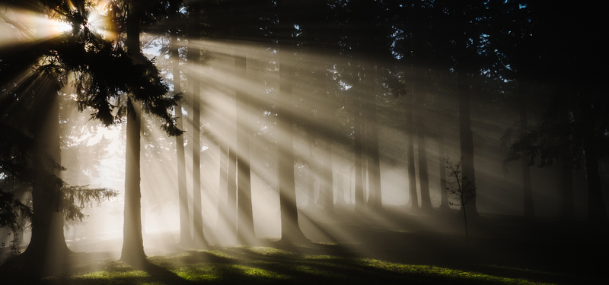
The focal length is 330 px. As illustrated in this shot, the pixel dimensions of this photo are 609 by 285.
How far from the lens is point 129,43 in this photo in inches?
419

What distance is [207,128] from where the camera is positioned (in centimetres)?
1880

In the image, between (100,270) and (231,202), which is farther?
(231,202)

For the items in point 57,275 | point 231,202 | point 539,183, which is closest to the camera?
point 57,275

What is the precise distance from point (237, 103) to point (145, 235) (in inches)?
752

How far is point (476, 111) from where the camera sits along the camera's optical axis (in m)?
29.8

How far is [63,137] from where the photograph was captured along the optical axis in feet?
55.3

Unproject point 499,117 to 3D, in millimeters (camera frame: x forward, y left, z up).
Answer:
(32812, -19536, 2513)

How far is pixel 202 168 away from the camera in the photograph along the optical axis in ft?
92.1

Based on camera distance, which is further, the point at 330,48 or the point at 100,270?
the point at 330,48

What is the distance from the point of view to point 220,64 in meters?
16.6

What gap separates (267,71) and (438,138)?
15864 mm

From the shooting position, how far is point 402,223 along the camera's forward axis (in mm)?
18328

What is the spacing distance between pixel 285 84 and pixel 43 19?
28.4 feet

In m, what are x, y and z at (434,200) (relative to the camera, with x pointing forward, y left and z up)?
(42.47, -16.81, -7.49)

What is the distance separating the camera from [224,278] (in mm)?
8078

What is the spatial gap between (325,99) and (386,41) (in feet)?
15.5

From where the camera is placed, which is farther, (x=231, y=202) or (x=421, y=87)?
(x=421, y=87)

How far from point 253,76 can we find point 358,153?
8773mm

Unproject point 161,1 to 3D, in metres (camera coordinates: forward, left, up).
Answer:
(10.69, 4.65, 4.61)

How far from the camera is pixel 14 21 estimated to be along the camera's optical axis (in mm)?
7750

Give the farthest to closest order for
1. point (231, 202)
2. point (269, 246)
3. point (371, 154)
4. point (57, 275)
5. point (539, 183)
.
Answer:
point (539, 183) → point (371, 154) → point (231, 202) → point (269, 246) → point (57, 275)

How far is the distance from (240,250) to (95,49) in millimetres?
8286
